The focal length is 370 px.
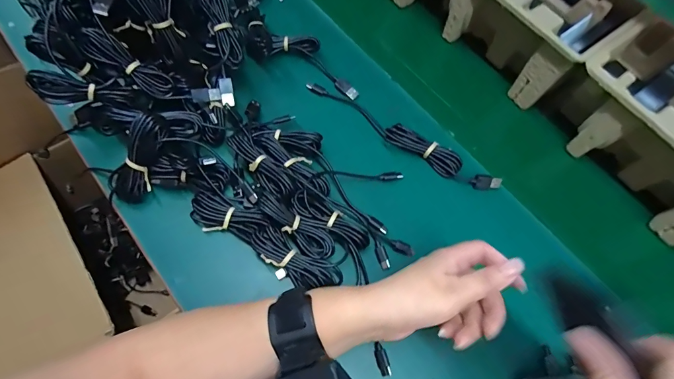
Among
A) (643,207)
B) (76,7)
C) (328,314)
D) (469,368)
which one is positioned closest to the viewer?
(328,314)

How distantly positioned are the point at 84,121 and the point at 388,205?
35.1 centimetres

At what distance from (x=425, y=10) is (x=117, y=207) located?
1.582 ft

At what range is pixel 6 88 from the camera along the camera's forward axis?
49.7 centimetres

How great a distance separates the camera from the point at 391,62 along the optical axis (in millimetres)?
631

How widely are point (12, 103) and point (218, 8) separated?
35.0 centimetres

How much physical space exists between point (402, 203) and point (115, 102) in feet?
1.099

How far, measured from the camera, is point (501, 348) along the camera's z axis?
13.85 inches

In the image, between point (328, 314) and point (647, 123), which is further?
point (647, 123)

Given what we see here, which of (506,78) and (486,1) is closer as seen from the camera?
(486,1)

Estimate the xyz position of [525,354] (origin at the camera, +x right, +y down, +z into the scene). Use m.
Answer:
(0.178, 0.155, 0.348)

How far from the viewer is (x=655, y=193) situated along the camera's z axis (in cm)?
43.1

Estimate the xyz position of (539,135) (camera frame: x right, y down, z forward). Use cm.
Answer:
(28.0, -7.5, 51.2)

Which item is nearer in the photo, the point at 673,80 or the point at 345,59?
the point at 673,80

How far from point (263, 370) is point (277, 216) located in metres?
0.134

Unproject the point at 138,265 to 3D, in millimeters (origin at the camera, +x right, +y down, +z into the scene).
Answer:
(-442, 170, 823)

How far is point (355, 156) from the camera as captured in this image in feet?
1.510

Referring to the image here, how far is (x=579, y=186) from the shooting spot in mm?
494

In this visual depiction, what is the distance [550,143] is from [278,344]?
1.455ft

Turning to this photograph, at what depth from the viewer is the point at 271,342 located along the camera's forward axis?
0.276m

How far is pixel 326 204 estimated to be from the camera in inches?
15.14

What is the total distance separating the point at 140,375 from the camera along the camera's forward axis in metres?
0.257

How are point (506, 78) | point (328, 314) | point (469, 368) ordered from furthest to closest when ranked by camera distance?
point (506, 78) → point (469, 368) → point (328, 314)
